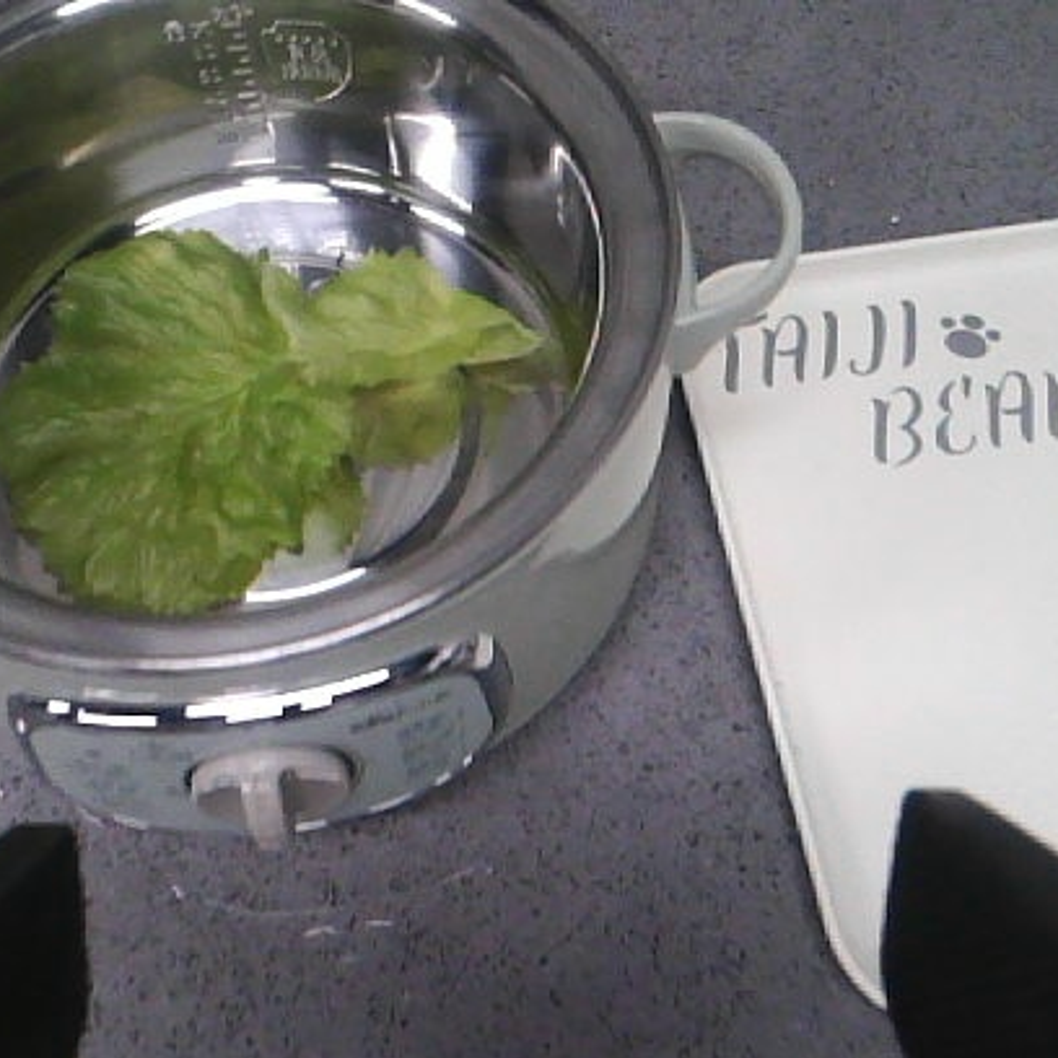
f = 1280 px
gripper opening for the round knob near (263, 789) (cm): 3.6
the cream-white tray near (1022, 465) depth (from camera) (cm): 44.1
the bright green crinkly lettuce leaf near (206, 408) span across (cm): 12.8
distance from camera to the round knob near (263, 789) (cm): 30.0
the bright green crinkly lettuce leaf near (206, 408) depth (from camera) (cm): 38.0
